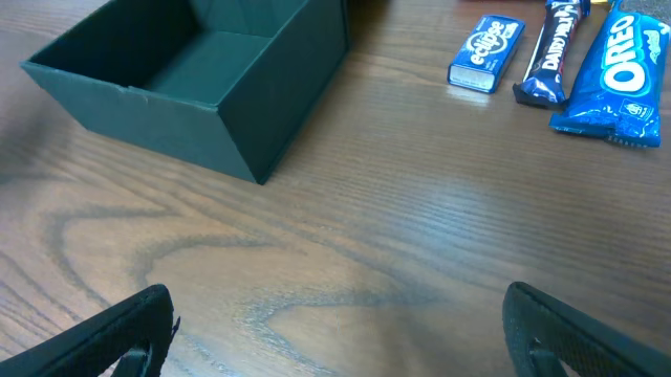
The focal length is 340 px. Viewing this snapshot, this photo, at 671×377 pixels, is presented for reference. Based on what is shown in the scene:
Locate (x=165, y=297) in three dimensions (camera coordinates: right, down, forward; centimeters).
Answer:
(-4.6, 3.0, 9.2)

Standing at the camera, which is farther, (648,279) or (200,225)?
(200,225)

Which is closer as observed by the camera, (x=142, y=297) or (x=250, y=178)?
(x=142, y=297)

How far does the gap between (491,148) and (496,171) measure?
0.02 m

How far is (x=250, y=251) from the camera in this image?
228mm

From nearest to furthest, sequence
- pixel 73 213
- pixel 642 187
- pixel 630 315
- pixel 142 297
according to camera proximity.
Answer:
pixel 142 297 < pixel 630 315 < pixel 642 187 < pixel 73 213

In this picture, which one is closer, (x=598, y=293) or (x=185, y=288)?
(x=598, y=293)

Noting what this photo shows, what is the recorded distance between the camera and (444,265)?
0.668 feet

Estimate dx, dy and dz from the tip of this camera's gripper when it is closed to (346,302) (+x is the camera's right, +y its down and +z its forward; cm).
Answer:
(0.8, 3.3, 10.5)

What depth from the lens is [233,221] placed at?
24.3 cm

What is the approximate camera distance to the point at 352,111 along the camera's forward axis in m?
0.29

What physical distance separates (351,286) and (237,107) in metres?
0.13

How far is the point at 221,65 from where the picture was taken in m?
0.35

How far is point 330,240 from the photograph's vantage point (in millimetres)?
224

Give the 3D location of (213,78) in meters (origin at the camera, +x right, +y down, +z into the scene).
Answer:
(-0.121, -0.111, 0.345)

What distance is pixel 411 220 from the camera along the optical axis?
224mm

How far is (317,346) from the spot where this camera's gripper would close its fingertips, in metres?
0.11

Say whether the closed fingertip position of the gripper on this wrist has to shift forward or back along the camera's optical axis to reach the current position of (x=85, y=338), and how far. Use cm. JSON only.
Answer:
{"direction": "back", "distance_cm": 3.1}

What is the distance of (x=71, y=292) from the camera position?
22.9cm

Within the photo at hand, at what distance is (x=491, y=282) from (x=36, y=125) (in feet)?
1.43

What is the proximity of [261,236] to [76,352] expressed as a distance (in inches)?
6.77

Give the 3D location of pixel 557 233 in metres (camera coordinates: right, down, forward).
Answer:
(0.137, 0.028, 0.205)

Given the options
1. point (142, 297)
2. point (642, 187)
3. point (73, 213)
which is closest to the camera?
point (142, 297)

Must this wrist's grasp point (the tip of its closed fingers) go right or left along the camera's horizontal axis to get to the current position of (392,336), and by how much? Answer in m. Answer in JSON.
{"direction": "right", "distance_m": 0.033}

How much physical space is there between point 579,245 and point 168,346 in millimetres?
219

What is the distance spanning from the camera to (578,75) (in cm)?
25.6

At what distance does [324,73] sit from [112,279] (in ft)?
0.76
